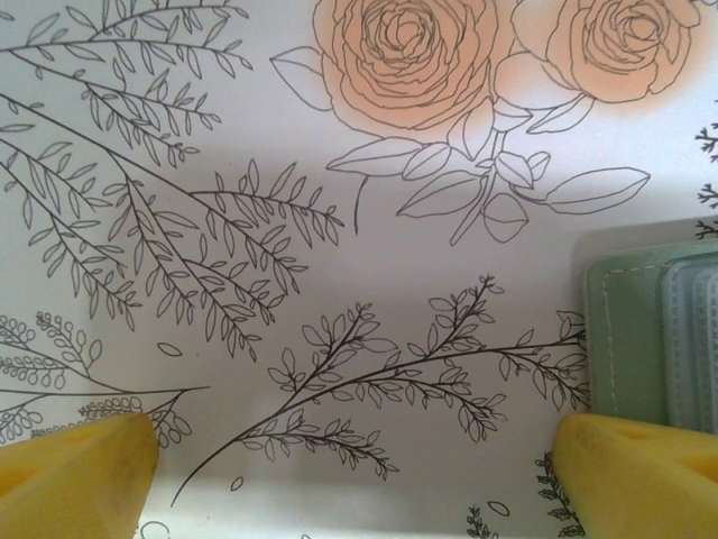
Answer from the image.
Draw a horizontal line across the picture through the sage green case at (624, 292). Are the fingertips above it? no
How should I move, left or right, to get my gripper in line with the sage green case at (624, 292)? right
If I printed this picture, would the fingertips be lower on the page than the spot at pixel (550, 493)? no
